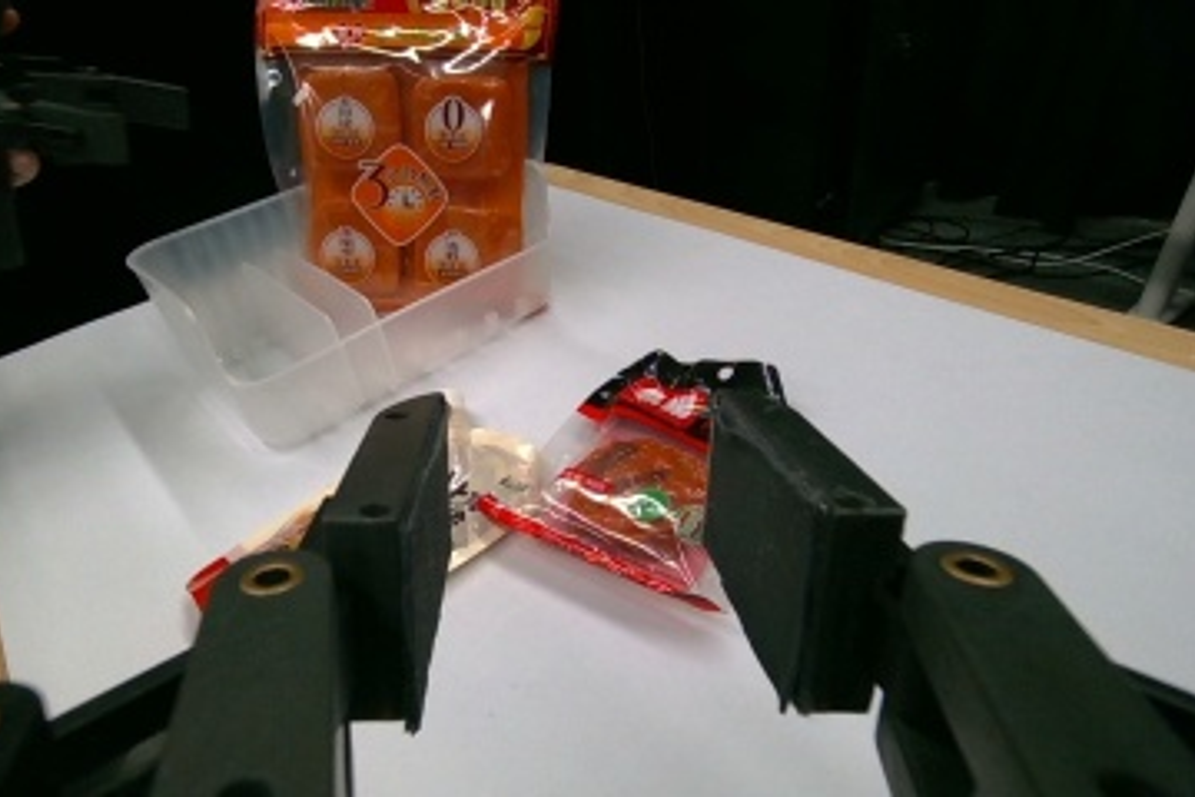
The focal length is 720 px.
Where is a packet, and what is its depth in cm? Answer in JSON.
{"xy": [406, 94], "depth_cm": 43.9}
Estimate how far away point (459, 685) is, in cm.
26.9
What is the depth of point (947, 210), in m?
2.007
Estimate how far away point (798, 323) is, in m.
0.434
